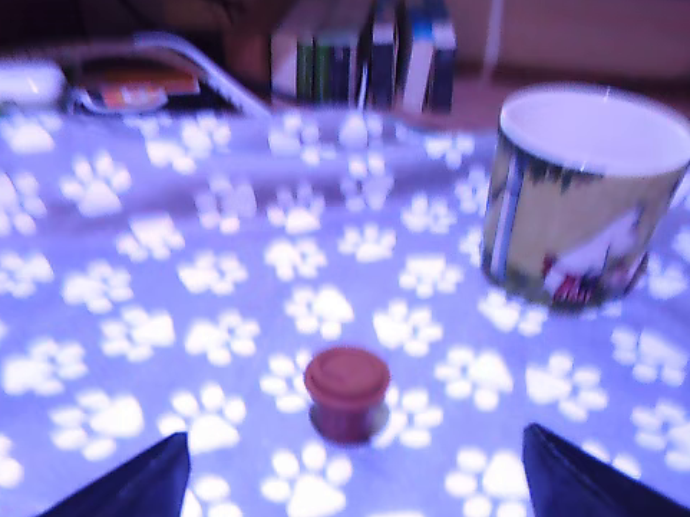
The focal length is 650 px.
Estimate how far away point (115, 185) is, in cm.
33.3
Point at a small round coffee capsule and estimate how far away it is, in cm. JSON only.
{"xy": [346, 389], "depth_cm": 22.5}
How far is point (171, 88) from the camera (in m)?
0.462
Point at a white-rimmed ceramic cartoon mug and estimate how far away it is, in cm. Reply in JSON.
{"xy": [584, 196], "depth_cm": 26.6}
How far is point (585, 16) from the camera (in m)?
0.561
